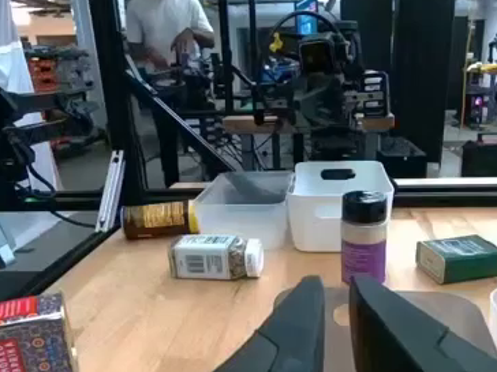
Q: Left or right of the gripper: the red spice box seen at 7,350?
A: left
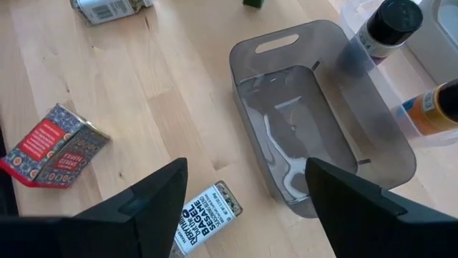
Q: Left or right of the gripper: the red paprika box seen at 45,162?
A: left
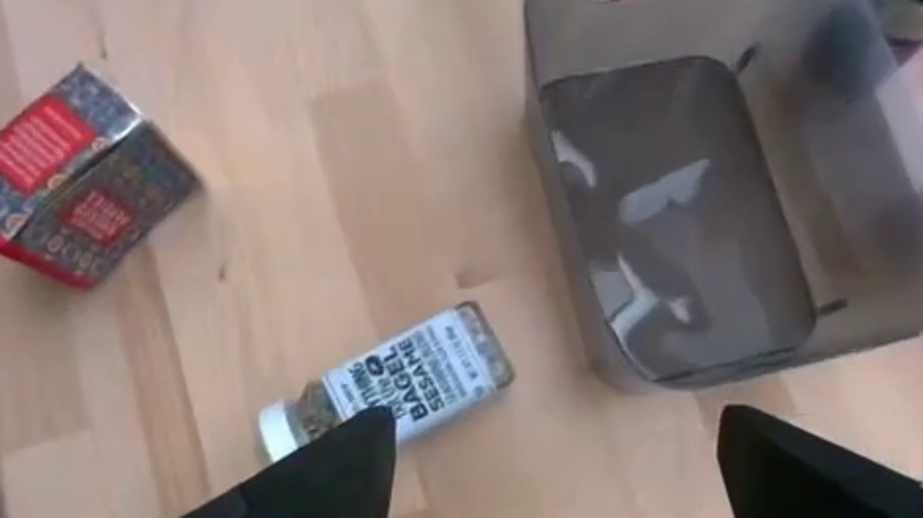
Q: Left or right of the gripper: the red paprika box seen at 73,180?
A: left
